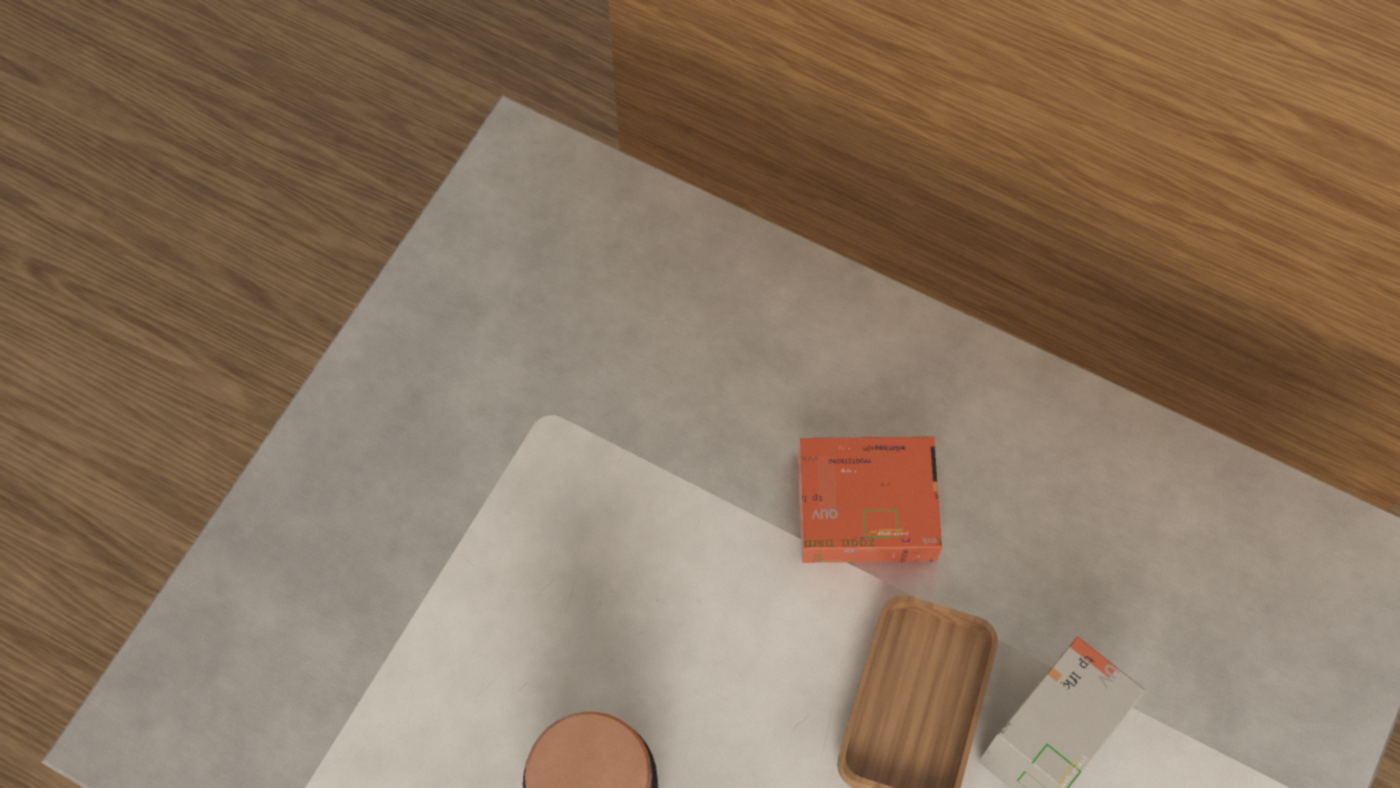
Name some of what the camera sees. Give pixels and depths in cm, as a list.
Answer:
- box [1062,721]: 99.6 cm

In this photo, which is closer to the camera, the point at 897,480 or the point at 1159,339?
the point at 897,480

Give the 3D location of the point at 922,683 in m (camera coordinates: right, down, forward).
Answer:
(0.136, 0.177, 1.077)

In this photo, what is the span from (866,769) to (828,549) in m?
0.134

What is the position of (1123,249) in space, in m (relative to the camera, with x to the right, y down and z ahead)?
(0.320, -0.109, 1.329)

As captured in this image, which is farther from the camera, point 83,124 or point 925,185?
point 83,124

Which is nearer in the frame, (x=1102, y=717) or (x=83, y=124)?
(x=1102, y=717)

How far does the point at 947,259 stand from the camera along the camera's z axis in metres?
1.472

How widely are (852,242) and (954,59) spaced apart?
316 millimetres

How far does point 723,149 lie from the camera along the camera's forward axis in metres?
1.504

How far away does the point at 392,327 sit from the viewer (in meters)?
1.177

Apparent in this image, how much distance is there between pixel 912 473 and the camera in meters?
1.105

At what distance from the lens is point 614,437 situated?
114.6cm

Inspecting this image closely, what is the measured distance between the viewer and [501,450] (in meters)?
1.142

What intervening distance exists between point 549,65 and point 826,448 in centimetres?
128.0

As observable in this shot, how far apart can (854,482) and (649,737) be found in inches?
7.96

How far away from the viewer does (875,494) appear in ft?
3.608

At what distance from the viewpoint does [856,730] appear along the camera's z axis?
1.065 m
